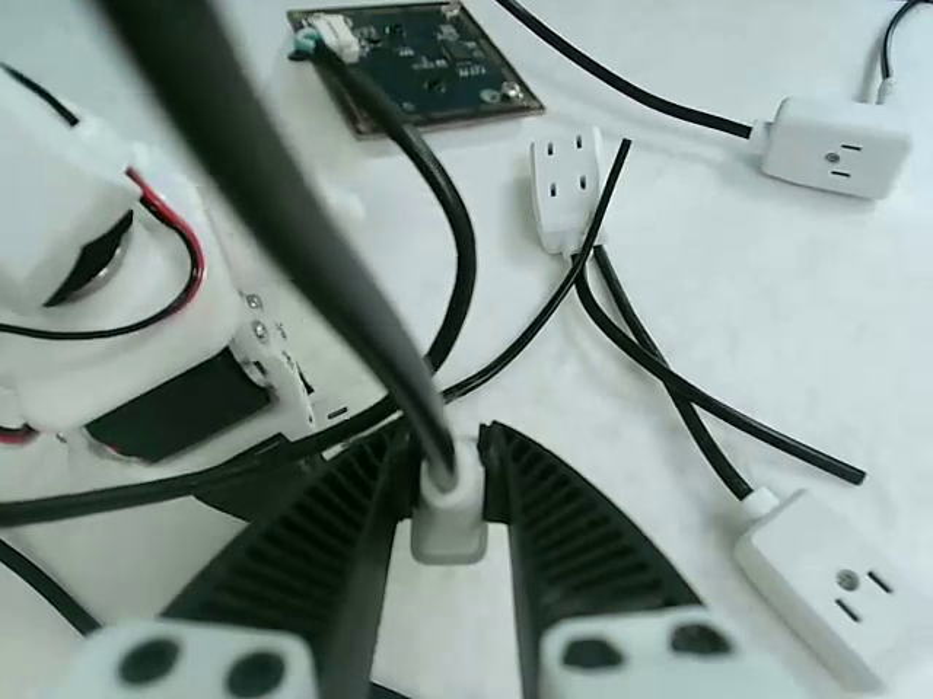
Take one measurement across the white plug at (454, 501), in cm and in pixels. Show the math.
Real size ~ 1.2 cm
Opposite edges: (419, 501), (483, 501)
Size in the image = 483 - 419 = 64 px
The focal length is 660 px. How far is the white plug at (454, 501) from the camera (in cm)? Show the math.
Depth = focal length * real size / size in the image = 660 * 1.2 / 64 = 12.4 cm
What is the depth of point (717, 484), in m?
0.206
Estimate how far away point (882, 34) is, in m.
0.318
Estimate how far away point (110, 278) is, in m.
0.120
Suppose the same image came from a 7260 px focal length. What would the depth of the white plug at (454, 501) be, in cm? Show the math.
Depth = focal length * real size / size in the image = 7260 * 1.2 / 64 = 136.1 cm
